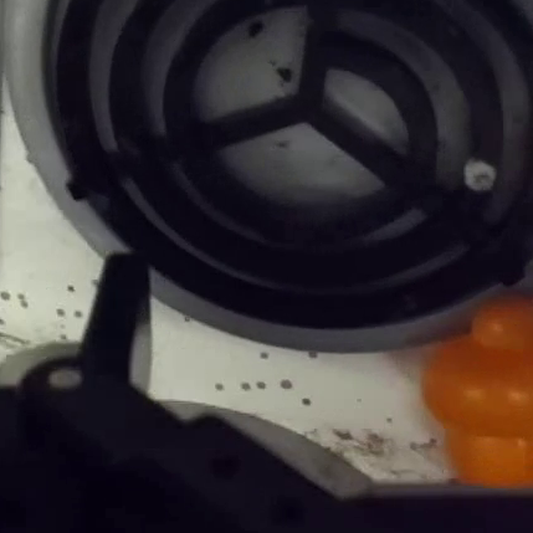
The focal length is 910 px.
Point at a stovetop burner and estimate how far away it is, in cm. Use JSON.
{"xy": [358, 259], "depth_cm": 20.2}
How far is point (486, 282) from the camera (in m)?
0.195
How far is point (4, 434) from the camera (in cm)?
10.9
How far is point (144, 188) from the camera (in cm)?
20.4
